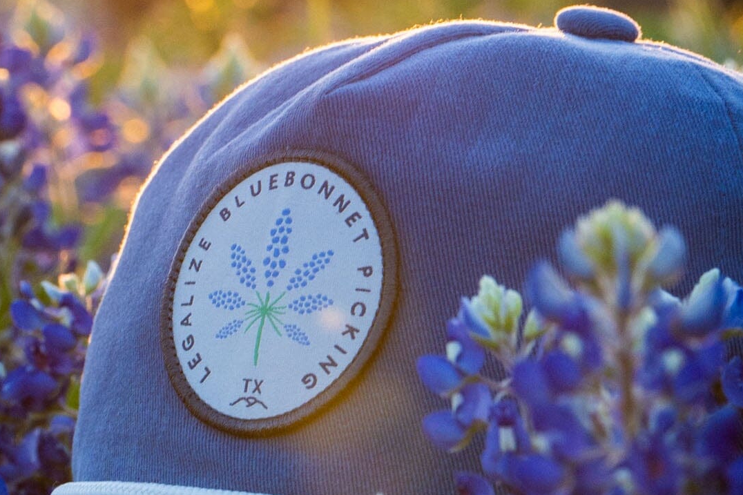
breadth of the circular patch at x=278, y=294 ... 6.9cm
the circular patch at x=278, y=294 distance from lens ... 42.5cm
